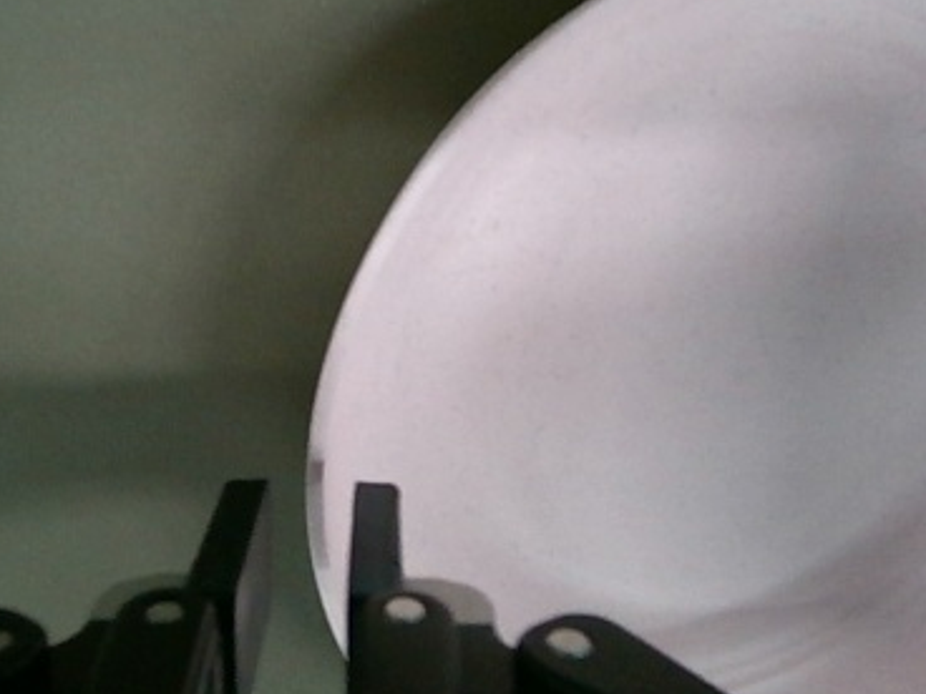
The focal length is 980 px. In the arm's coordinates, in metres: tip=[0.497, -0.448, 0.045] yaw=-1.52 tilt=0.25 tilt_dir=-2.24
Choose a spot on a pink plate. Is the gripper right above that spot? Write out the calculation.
Pink plate: pixel (741, 330)
Where the gripper would land: (279, 444)
Gap right in the picture ≈ 0.096 m
Gap up in the picture ≈ 0.024 m
Picture right, in the arm's axes = (cos(yaw), sin(yaw)) = (cos(-1.52), sin(-1.52)) = (0.051, -0.999)
Picture up, in the arm's axes = (-sin(yaw), cos(yaw)) = (0.999, 0.051)
Move = gap right * picture right + gap up * picture up = 0.096 * (0.051, -0.999) + 0.024 * (0.999, 0.051) = (0.029, -0.095) m
Goal = tip + move = (0.497, -0.448) + (0.029, -0.095) = (0.526, -0.543) m
Length of the move = sqrt(0.029^2 + (-0.095)^2) = 0.099 m
Lined up (within 0.02 m)? 0.099 >= 0.02, so no
